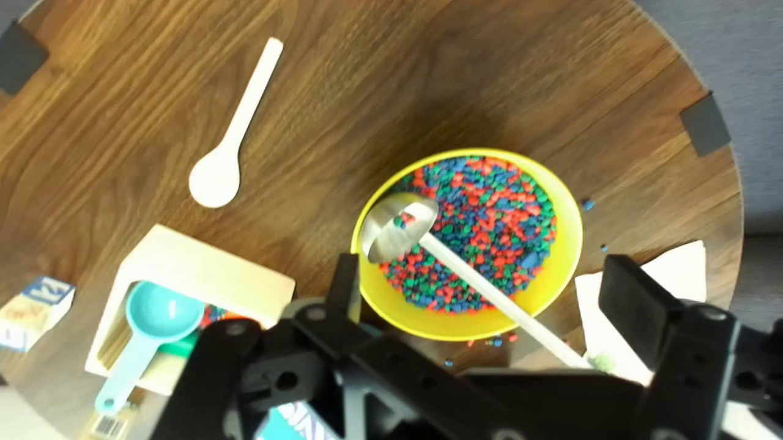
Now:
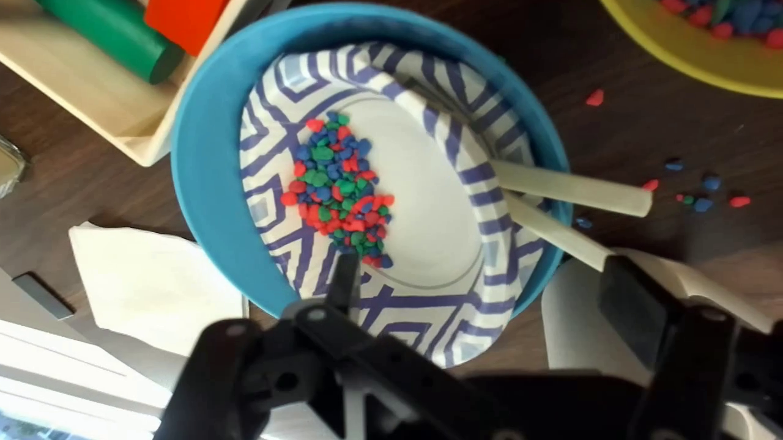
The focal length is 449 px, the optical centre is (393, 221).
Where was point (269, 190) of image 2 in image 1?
hidden
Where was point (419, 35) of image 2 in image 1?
hidden
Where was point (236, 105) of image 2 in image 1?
hidden
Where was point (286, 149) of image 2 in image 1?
hidden
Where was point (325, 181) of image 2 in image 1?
hidden
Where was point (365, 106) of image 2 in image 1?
hidden
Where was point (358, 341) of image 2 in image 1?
on the gripper
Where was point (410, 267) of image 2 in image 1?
hidden
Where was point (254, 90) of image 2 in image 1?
hidden
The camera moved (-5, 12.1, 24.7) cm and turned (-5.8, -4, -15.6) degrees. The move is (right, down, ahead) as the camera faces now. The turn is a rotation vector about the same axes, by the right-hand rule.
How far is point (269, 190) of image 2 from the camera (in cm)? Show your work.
Match in image 1: hidden, so can't triangulate
Depth by eye ≈ 23.4 cm
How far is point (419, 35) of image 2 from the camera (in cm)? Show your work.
Match in image 1: hidden, so can't triangulate
Depth by eye ≈ 16.1 cm
